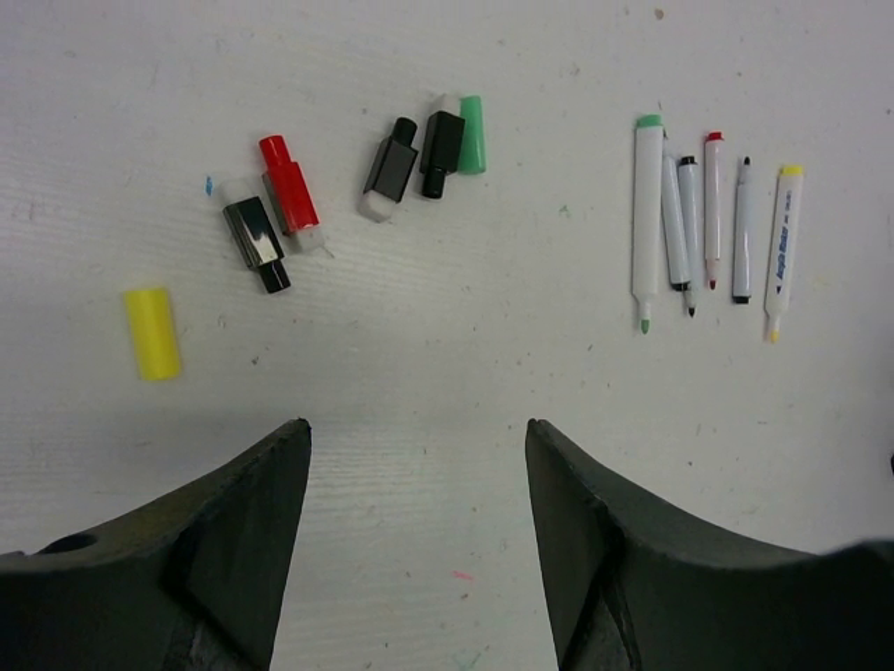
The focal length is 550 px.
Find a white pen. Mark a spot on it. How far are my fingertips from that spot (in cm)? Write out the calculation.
Where the fingertips would meet: at (425, 429), depth ≈ 14.8 cm
White pen: at (690, 171), depth ≈ 29.4 cm
Ahead = object depth - fingertip depth = 29.4 - 14.8 = 14.6 cm
Right of the fingertips ≈ 13.6 cm
Down from the fingertips ≈ -11.6 cm
Straight-line distance = √(ahead² + right² + down²) = √(14.6² + 13.6² + (-11.6)²) = 23.1 cm
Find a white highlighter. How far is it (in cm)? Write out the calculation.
Pixel: (650, 132)
Opposite edges: (643, 333), (649, 115)
Size in pixels = √((649 - 643)² + (333 - 115)²) = 218 px
Real size ≈ 11.2 cm
Distance = focal length × real size / size in pixels = 550 × 11.2 / 218 = 28.3 cm
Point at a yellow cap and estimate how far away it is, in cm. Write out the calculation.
Pixel: (154, 334)
Opposite edges: (145, 290), (162, 379)
Size in pixels = √((162 - 145)² + (379 - 290)²) = 91 px
Real size ≈ 3.0 cm
Distance = focal length × real size / size in pixels = 550 × 3.0 / 91 = 18.1 cm
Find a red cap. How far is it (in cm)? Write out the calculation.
Pixel: (296, 213)
Opposite edges: (269, 138), (301, 228)
Size in pixels = √((301 - 269)² + (228 - 138)²) = 96 px
Real size ≈ 3.3 cm
Distance = focal length × real size / size in pixels = 550 × 3.3 / 96 = 18.9 cm
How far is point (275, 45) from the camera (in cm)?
19.6
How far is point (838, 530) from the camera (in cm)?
40.7
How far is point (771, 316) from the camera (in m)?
0.34
